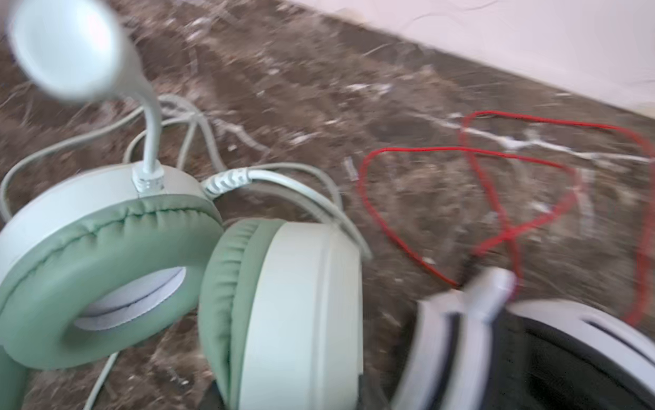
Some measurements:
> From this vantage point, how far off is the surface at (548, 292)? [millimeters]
303 mm
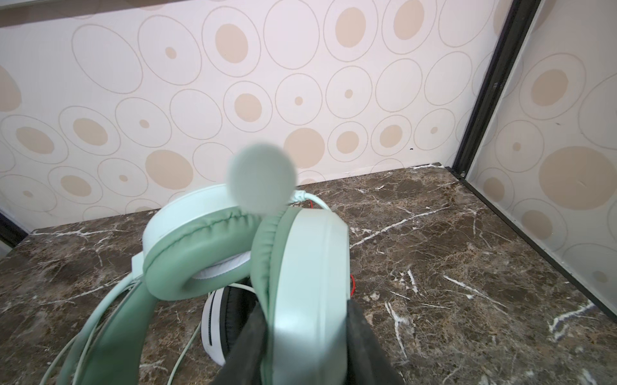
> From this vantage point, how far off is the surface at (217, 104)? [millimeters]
460 mm
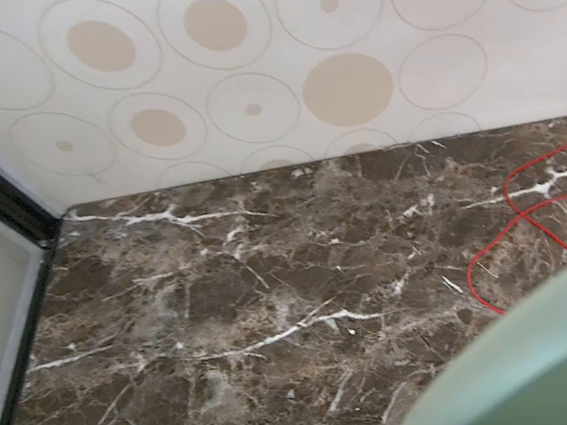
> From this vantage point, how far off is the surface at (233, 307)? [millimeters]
574 mm
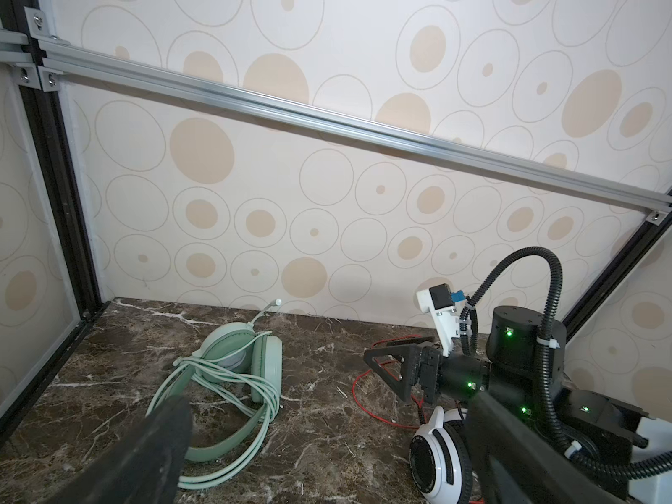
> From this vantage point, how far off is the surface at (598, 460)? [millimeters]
275 mm
